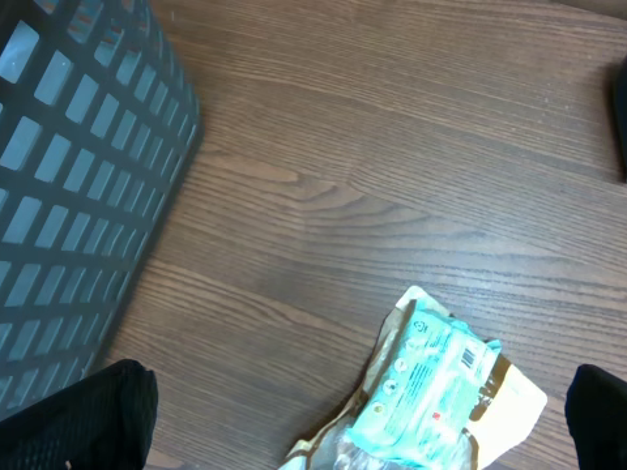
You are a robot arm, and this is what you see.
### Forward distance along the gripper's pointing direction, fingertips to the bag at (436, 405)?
170 millimetres

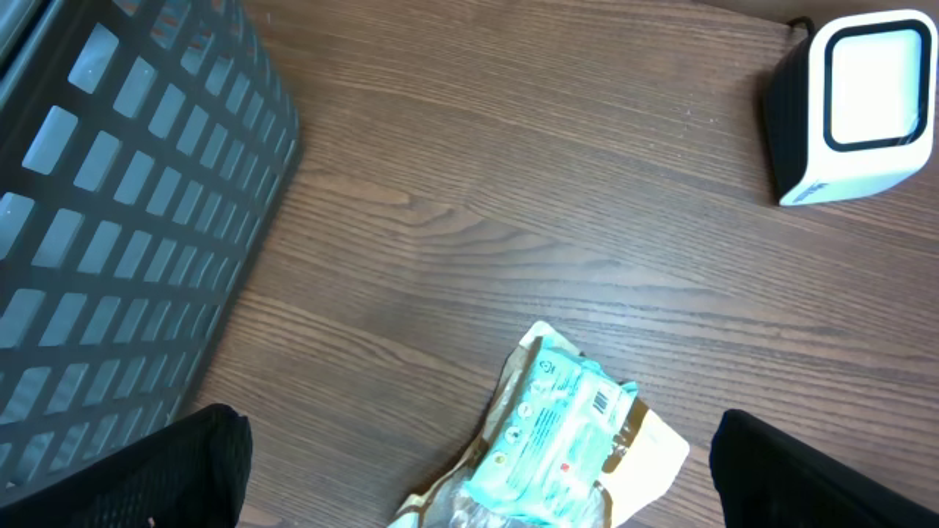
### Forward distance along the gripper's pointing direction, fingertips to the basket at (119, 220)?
144 millimetres

